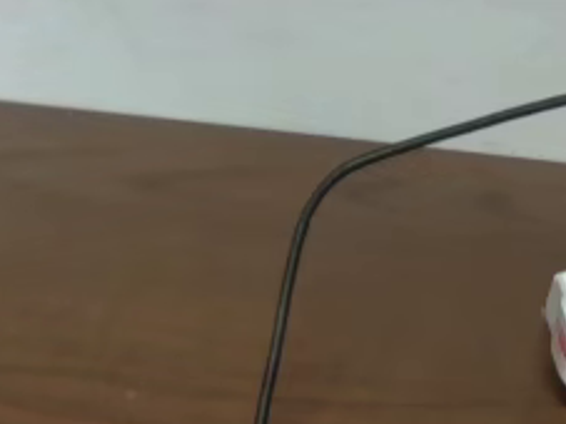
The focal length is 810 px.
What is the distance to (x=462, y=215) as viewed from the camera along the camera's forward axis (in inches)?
19.89

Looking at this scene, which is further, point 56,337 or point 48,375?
point 56,337

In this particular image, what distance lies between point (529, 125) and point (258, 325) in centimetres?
30.8

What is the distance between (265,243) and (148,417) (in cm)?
15.1

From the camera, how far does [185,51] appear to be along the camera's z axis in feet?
1.98

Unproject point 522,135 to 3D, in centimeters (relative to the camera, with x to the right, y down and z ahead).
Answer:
(18.3, -5.8, 60.4)

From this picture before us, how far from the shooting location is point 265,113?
618 mm

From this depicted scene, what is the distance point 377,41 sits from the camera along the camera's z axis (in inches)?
22.99

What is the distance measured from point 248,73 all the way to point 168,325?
26.3 centimetres

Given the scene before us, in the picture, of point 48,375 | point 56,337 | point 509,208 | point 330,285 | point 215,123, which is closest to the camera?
point 48,375

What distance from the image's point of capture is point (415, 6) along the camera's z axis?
57.0 centimetres

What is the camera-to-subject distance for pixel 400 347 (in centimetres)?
38.3

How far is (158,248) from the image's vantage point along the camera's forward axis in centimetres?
45.6

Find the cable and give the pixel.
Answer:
[268, 392]

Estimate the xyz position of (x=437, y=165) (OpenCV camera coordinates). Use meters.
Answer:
(0.111, -0.033, 0.570)

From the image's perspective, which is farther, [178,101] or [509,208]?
[178,101]

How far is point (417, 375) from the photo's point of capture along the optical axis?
366 mm

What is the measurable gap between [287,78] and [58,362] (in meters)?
0.30
